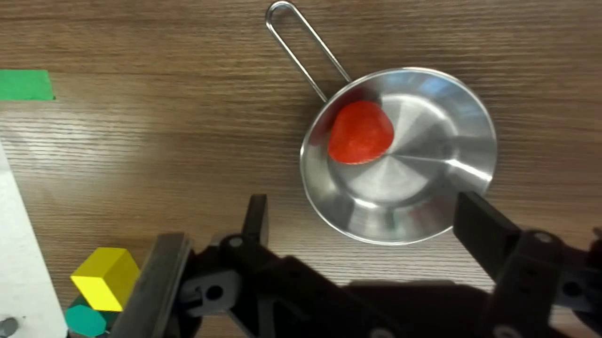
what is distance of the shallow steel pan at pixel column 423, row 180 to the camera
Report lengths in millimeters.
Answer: 266 mm
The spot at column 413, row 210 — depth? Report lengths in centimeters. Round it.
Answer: 27 cm
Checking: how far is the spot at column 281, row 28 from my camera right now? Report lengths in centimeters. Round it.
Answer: 24 cm
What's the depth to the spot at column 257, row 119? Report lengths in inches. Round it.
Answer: 10 in
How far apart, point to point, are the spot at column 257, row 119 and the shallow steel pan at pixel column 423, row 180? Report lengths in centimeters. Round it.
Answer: 14 cm
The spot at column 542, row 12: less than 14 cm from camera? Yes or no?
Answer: no
